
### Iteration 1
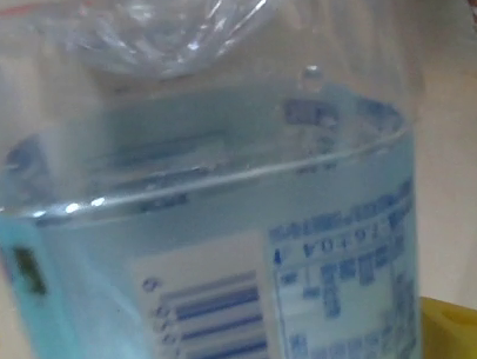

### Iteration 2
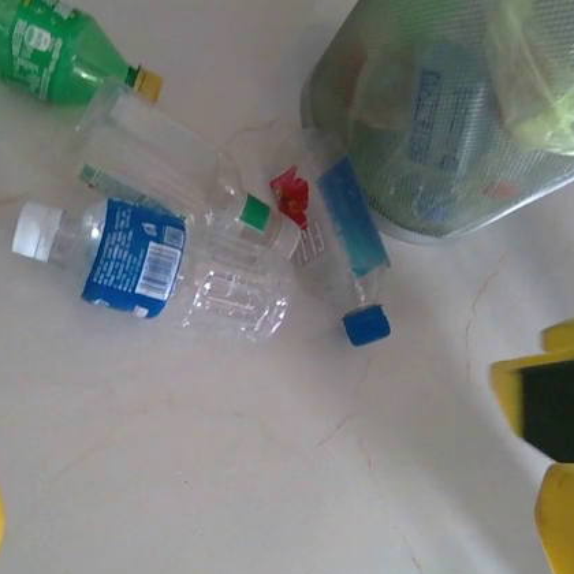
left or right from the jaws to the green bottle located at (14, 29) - Left
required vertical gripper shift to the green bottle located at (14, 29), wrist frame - Up: 7.7 centimeters
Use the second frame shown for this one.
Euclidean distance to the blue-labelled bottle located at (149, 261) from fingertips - 21.7 centimeters
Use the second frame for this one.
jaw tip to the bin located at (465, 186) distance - 36.0 centimeters
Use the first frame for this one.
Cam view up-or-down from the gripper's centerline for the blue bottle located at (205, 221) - Up
